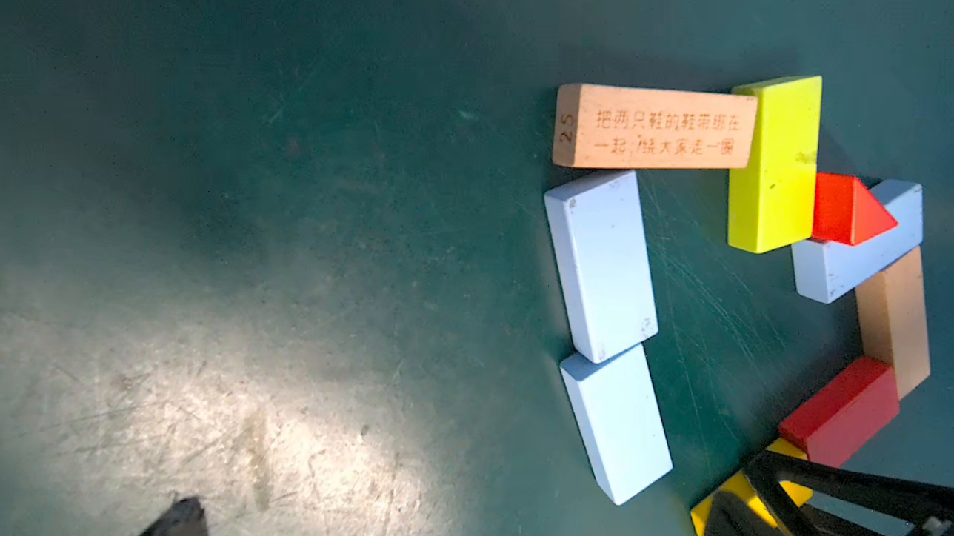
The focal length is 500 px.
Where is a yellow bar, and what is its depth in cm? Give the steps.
Pixel: (772, 189)
Endpoints: (771, 249), (777, 79)
Size in pixels = √((777 - 771)² + (249 - 79)²) = 170 px
True size ≈ 6.1 cm
Depth = focal length · true size / size in pixels = 500 · 6.1 / 170 = 17.9 cm
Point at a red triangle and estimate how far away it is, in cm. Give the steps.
Pixel: (851, 216)
Endpoints: (851, 245), (859, 180)
Size in pixels = √((859 - 851)² + (245 - 180)²) = 65 px
True size ≈ 2.3 cm
Depth = focal length · true size / size in pixels = 500 · 2.3 / 65 = 17.7 cm
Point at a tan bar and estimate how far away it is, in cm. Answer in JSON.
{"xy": [619, 126], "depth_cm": 16.1}
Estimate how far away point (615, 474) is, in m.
0.194
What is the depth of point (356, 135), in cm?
14.9
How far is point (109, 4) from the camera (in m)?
0.123
